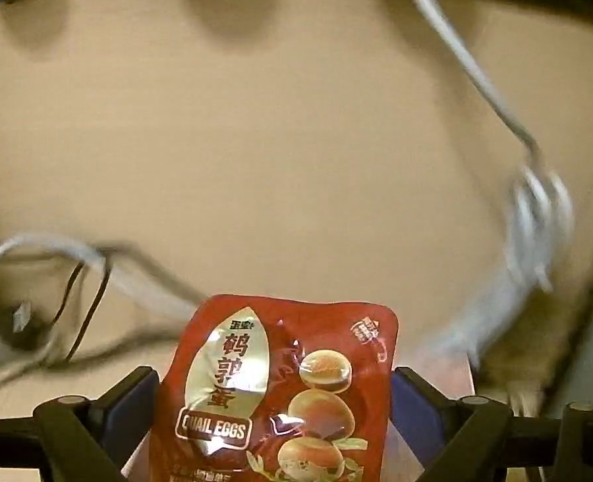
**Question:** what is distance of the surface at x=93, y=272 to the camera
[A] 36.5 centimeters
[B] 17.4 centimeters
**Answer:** A

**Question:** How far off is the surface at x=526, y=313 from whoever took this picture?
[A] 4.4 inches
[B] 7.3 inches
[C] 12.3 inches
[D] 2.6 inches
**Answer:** C

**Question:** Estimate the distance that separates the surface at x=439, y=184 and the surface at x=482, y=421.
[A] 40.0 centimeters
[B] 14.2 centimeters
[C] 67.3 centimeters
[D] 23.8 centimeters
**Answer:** D

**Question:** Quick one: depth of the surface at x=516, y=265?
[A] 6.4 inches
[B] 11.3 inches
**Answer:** B

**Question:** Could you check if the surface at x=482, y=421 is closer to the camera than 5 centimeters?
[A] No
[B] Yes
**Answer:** A

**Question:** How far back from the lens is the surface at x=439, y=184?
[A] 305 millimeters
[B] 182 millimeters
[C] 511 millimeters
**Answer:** A

